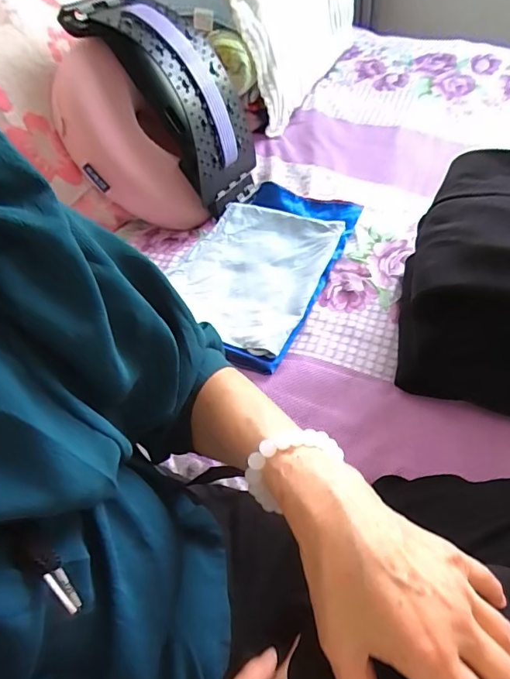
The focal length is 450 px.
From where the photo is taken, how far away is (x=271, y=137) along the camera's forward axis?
968mm

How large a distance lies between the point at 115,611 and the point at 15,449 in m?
0.117

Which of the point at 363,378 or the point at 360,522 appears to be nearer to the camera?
the point at 360,522

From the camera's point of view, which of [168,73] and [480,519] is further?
[168,73]

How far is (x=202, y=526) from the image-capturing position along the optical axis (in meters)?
0.351

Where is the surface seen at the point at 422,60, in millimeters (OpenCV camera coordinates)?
(377, -587, 1094)

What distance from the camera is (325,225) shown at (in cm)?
72.6

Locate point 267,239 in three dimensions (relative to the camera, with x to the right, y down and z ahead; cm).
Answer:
(2.6, -14.0, 73.2)

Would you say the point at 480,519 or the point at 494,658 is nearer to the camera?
the point at 494,658

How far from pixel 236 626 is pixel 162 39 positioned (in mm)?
731

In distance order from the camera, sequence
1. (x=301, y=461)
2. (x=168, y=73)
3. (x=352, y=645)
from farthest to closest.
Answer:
(x=168, y=73) > (x=301, y=461) > (x=352, y=645)

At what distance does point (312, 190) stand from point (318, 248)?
16.9 cm

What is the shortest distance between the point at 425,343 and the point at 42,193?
388 millimetres

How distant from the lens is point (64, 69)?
29.89 inches

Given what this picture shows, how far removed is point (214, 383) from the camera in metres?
0.322

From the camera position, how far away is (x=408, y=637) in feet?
0.580

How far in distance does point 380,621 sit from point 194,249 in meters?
0.623

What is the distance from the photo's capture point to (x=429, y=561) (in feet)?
0.687

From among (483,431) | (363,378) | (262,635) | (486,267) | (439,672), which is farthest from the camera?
(363,378)

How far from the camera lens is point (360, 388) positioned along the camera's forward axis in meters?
0.548

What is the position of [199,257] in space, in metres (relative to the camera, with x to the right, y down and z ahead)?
(-0.074, -0.110, 0.726)

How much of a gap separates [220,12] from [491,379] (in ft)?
2.465

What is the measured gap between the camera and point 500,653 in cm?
18.2
